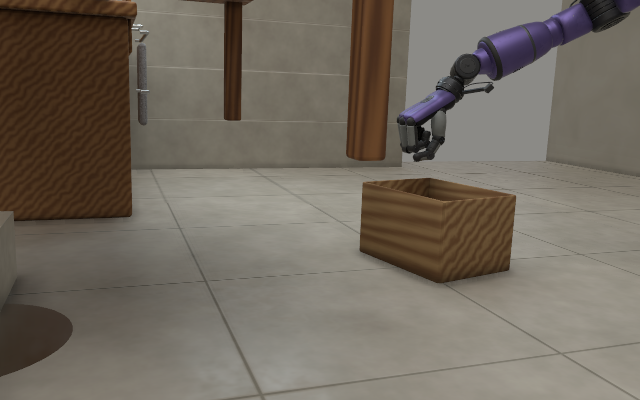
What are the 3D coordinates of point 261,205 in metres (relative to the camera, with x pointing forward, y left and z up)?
(2.534, 0.250, -0.023)

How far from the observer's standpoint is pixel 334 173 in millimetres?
3612

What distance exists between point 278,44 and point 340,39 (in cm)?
40.7

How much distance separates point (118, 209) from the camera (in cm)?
218.6

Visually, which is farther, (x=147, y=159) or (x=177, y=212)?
(x=147, y=159)

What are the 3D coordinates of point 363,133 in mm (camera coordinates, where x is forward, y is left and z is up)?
(972, -71, 109)

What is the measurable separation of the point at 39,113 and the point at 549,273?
1.732 m

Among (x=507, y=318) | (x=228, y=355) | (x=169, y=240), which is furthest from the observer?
(x=169, y=240)

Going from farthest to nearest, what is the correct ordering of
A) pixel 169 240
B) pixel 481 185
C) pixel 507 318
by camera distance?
pixel 481 185
pixel 169 240
pixel 507 318

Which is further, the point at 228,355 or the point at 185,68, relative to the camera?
the point at 185,68

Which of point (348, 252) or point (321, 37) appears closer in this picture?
point (348, 252)

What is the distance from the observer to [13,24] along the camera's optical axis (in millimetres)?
1969

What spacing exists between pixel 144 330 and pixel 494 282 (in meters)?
0.911

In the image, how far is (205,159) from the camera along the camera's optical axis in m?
3.605

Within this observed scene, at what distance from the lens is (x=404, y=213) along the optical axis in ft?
5.418

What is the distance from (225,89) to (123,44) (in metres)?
0.399

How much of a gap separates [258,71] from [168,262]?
2.171 metres

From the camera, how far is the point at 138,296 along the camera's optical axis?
54.71 inches

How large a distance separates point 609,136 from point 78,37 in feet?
11.767

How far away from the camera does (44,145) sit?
206.6 centimetres

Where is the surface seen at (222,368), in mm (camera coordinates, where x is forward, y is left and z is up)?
(1047, 172, -297)

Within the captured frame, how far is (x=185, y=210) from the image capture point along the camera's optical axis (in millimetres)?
2376

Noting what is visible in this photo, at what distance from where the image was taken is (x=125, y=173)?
2.172 m
